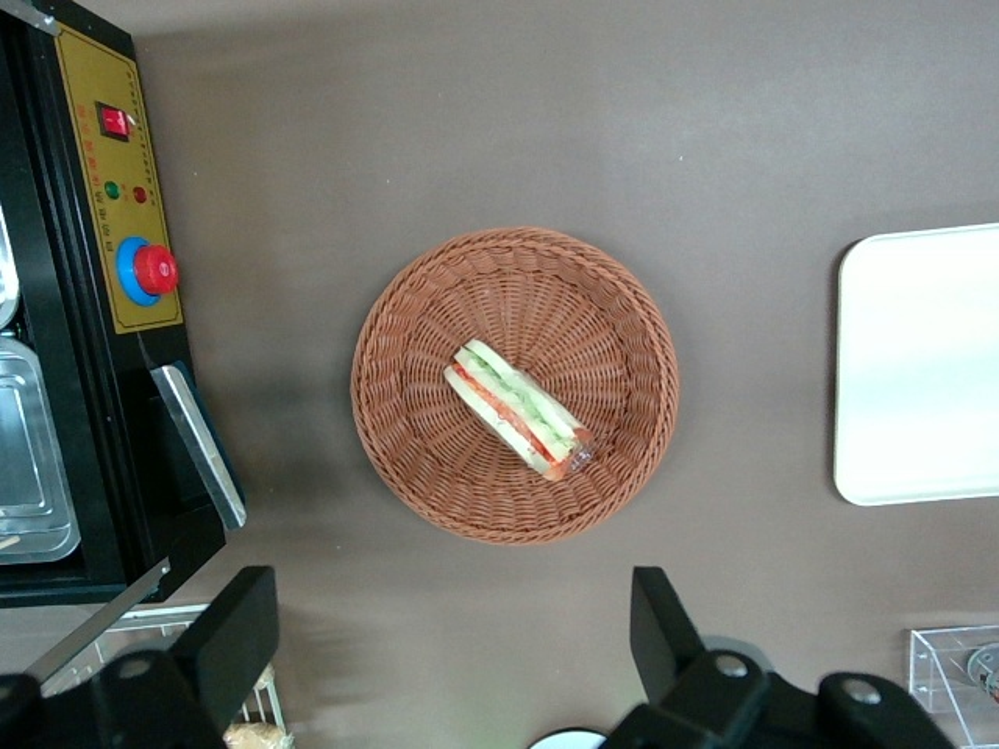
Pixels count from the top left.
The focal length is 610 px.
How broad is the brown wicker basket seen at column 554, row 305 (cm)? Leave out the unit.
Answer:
29.2
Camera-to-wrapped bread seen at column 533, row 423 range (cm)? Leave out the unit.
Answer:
49.5
